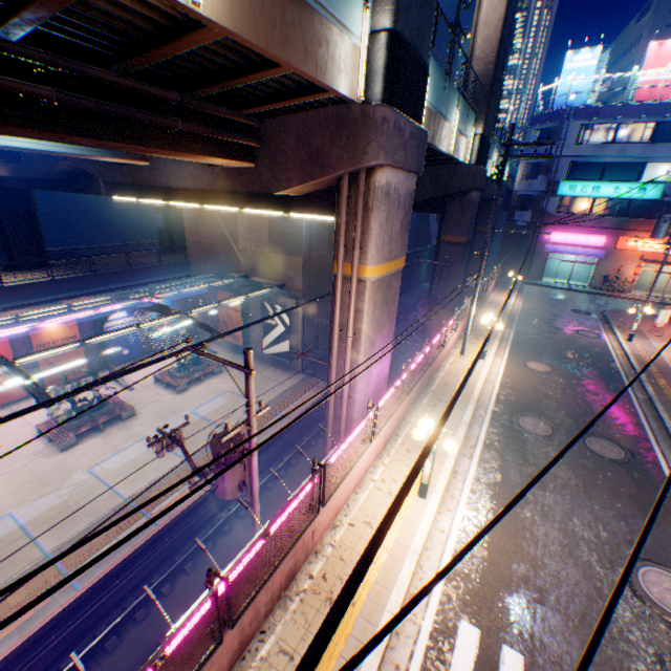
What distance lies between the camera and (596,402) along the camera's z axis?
549 inches

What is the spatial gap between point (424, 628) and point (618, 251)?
38584 mm

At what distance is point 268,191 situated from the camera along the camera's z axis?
10695 mm

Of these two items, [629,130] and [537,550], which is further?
[629,130]

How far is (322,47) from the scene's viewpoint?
23.3ft

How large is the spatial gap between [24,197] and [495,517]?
3669cm

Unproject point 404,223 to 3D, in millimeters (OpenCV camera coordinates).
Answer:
(2386, -3879, 11656)

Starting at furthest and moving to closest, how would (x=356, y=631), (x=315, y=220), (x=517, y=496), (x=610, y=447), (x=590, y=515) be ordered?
(x=315, y=220)
(x=610, y=447)
(x=590, y=515)
(x=356, y=631)
(x=517, y=496)

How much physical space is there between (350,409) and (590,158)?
1374 inches

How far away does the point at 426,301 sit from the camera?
22094mm

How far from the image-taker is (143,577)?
1328 cm

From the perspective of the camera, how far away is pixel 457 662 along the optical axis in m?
5.75

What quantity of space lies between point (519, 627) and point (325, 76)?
1183 centimetres

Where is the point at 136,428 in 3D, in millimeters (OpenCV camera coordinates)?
(-11548, 5393, 19500)

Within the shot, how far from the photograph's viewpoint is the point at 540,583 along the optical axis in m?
7.04

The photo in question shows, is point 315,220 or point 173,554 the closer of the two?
point 173,554

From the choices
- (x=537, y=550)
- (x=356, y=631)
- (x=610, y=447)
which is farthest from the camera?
(x=610, y=447)

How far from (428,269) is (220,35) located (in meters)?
58.8

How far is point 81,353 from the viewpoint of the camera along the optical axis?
23.4 metres

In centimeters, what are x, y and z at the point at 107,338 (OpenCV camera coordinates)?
(-1000, 11, 1472)

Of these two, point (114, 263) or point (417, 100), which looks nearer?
point (417, 100)

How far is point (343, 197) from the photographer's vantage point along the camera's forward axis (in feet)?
32.2

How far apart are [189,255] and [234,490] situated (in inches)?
995
